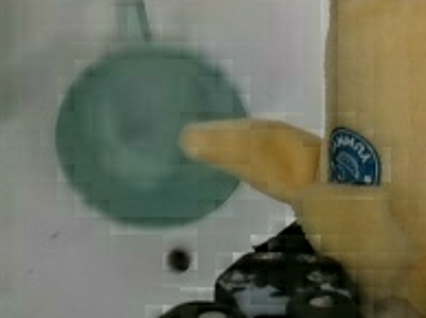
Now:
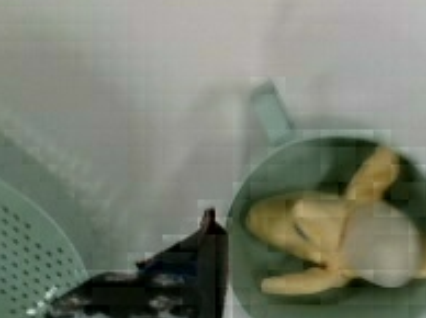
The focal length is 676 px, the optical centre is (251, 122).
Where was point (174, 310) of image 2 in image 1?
on the gripper
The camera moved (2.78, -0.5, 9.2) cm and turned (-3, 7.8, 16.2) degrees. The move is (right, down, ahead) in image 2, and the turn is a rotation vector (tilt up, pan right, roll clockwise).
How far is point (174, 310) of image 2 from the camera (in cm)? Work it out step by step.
Match in image 1: it moves with the camera, so can't triangulate
Depth by eye ~ 11.1 cm
